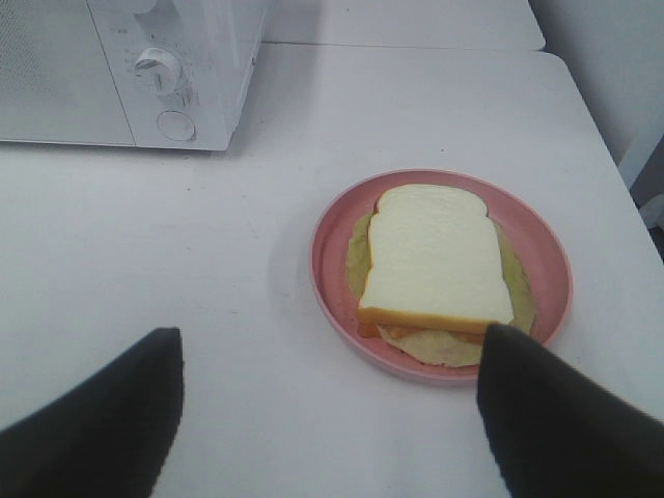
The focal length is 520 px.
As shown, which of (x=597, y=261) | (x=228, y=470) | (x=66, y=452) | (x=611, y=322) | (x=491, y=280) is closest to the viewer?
(x=66, y=452)

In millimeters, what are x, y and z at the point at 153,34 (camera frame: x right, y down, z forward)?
(-148, -162, 434)

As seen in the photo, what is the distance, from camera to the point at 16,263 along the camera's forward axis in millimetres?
450

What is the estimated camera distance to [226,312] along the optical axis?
1.370ft

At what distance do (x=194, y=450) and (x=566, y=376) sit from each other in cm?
31.1

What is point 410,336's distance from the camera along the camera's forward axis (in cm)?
38.3

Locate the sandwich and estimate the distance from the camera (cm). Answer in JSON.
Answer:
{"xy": [436, 260], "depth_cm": 39.2}

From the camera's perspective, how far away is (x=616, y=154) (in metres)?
0.589

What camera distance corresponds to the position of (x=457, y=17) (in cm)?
75.4

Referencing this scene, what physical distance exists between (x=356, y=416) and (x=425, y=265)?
120 millimetres

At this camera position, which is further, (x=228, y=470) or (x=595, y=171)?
(x=595, y=171)

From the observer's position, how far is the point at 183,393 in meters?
0.122

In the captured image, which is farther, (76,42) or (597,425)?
(76,42)

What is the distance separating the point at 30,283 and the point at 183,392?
37.9 centimetres

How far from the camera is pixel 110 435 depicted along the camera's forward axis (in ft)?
0.271

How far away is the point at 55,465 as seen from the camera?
0.219 ft

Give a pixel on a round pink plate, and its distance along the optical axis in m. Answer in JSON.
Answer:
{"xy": [334, 281], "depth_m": 0.429}

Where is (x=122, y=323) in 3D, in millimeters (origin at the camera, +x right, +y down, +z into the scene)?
(-164, 74, 411)

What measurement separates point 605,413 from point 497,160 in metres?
0.494
